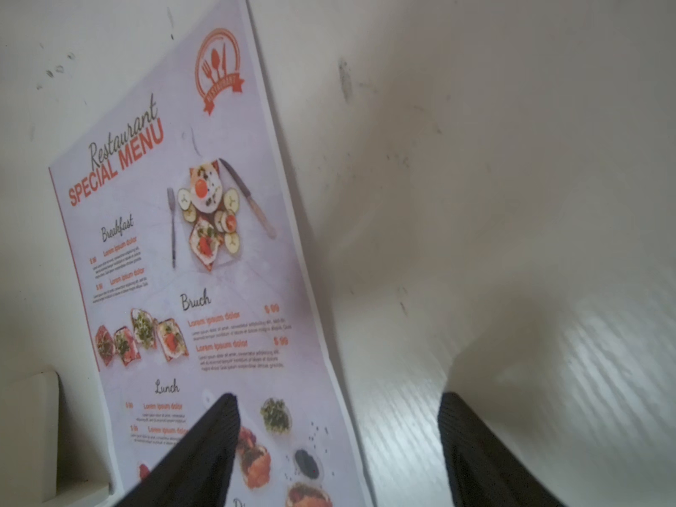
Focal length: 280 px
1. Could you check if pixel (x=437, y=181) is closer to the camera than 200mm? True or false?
true
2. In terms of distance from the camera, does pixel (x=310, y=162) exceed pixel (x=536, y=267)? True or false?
true
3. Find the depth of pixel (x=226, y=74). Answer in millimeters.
125mm
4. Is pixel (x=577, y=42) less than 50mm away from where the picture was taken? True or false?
false
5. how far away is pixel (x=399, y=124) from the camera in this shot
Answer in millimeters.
98mm
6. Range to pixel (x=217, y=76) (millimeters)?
127mm
